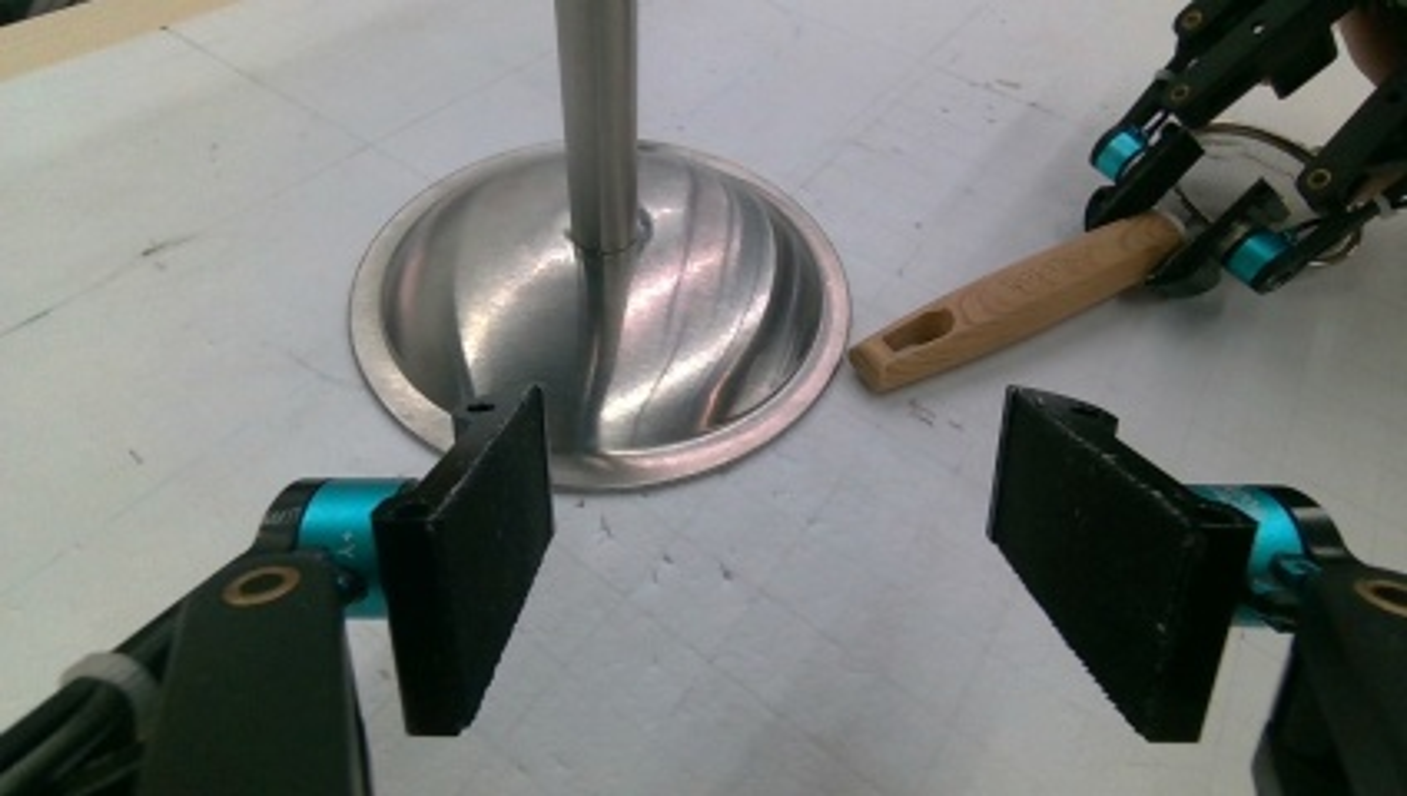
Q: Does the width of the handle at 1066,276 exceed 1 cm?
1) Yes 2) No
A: 1) Yes
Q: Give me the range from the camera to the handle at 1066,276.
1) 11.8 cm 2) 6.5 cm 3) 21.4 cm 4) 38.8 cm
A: 3) 21.4 cm
